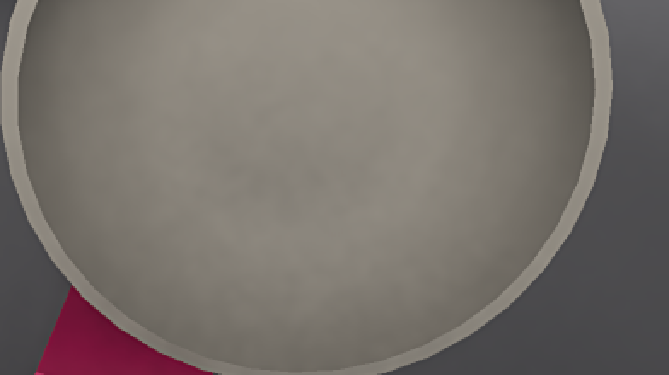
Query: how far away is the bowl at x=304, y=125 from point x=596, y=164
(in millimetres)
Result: around 57 millimeters
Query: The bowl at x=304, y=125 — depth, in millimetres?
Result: around 177 millimeters
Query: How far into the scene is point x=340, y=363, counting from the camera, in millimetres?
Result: around 172 millimeters
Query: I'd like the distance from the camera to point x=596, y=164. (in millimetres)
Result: around 159 millimeters
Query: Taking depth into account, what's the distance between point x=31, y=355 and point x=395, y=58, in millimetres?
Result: around 110 millimeters
